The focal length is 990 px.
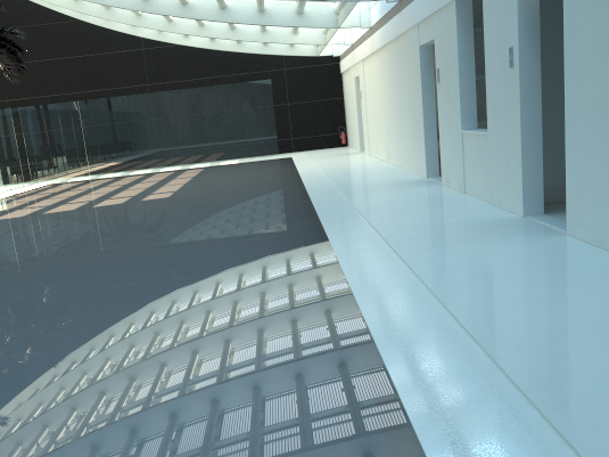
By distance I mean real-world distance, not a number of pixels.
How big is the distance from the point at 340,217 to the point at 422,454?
9959 mm

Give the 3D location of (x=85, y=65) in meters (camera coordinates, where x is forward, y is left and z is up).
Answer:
(38.96, 8.11, 5.84)

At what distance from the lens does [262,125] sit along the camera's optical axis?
1499 inches

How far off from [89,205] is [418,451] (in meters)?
19.0

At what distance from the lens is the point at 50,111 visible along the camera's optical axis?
1488 inches

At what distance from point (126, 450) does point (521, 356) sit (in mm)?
2200

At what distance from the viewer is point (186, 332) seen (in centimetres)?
720

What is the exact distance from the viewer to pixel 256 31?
107 ft

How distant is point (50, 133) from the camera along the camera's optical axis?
124 feet

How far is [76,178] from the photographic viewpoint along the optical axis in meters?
37.6

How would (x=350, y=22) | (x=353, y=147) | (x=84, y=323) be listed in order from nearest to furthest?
(x=84, y=323)
(x=350, y=22)
(x=353, y=147)

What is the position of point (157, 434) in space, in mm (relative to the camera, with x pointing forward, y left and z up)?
(4737, 716, -986)

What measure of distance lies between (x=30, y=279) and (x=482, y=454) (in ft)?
26.2

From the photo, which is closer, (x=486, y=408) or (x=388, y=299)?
(x=486, y=408)

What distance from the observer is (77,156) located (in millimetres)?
37978

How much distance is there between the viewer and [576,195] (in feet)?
30.9

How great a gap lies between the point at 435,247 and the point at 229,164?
2649cm

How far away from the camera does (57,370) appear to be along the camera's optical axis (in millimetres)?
6369

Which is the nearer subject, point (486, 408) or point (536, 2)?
point (486, 408)

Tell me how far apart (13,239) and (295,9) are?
1256 cm

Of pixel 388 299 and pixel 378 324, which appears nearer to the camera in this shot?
pixel 378 324

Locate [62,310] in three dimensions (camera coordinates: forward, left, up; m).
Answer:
(8.73, 2.13, -0.71)

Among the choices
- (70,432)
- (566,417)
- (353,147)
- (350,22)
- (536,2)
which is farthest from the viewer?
(353,147)
